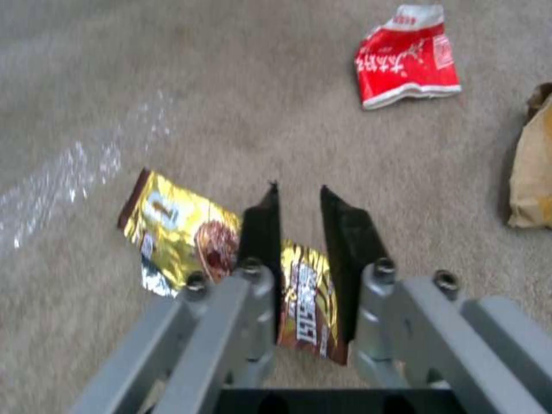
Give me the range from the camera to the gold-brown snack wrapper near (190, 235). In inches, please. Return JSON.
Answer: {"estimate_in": 9.8}
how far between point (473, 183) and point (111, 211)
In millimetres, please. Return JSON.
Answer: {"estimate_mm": 402}
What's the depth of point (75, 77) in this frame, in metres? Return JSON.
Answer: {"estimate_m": 0.312}
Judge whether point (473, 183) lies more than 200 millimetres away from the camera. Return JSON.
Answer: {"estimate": true}
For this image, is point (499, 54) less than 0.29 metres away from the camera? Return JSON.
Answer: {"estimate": false}
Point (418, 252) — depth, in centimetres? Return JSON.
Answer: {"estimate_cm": 29.0}
